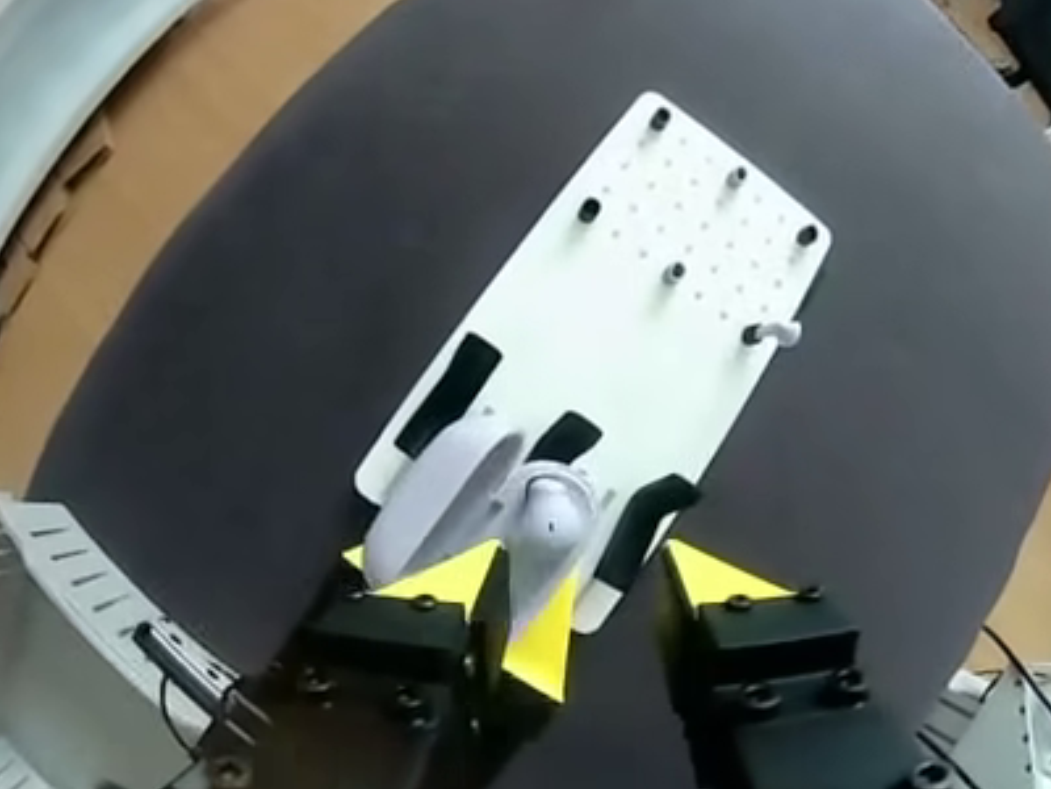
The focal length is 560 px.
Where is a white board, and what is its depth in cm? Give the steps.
Location: (624, 348)
Edge pixels: (492, 282), (723, 439)
Apparent size = √((723 - 492)² + (439 - 282)²) = 279 px
Real size ≈ 15.8 cm
Depth = focal length · real size / apparent size = 560 · 15.8 / 279 = 31.7 cm
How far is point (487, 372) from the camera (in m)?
0.266
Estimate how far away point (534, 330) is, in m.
0.298
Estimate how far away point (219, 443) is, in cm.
25.8
